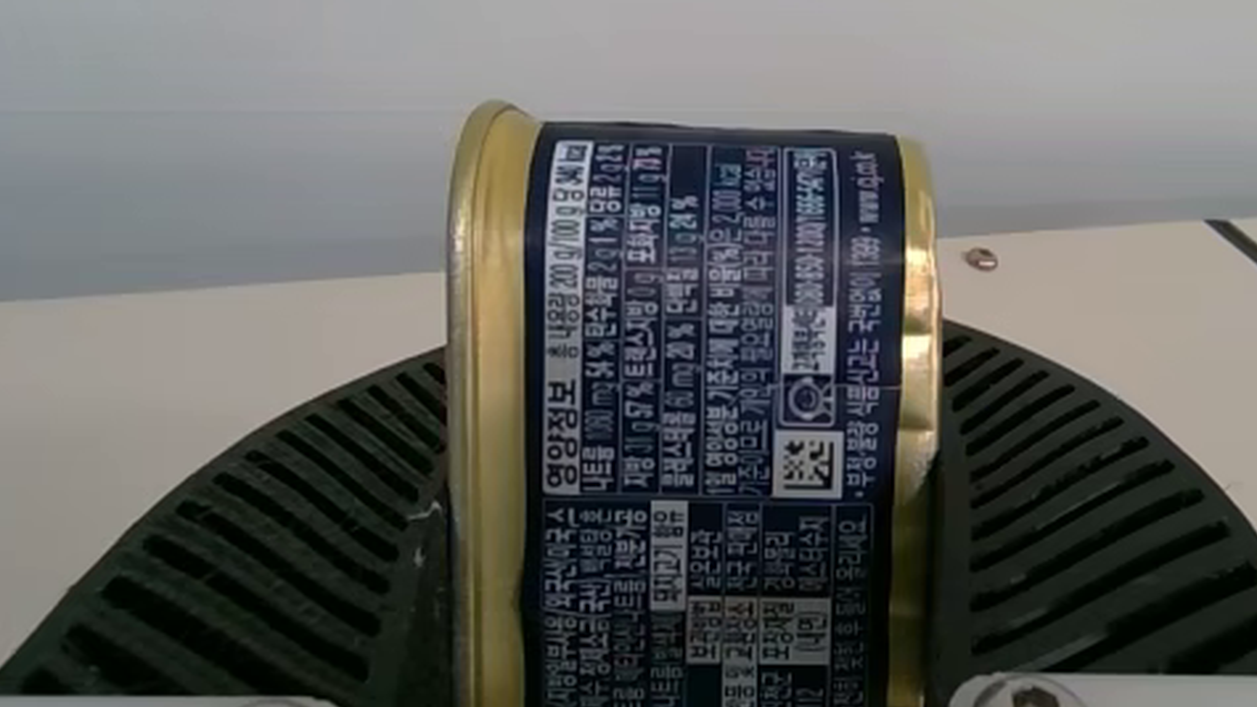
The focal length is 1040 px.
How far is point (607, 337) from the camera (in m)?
0.098
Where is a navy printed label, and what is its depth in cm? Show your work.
Position in the image: (710, 271)
Endpoints: (528, 527), (888, 532)
Apparent size = sqrt((888 - 528)**2 + (532 - 527)**2) = 360 px
Actual size ~ 3.5 cm
Distance from the camera = focal length * actual size / apparent size = 1040 * 3.5 / 360 = 10.1 cm
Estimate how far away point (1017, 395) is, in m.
0.113
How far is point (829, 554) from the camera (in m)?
0.101
